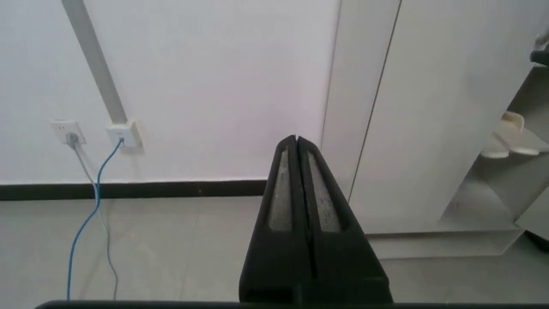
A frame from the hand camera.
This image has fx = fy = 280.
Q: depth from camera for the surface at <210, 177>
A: about 33.3 inches
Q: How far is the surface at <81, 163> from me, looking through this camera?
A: about 30.9 inches
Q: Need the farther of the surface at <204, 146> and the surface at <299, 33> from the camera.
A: the surface at <204, 146>
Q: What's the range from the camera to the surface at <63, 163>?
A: about 31.1 inches
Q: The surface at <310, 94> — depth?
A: about 27.8 inches
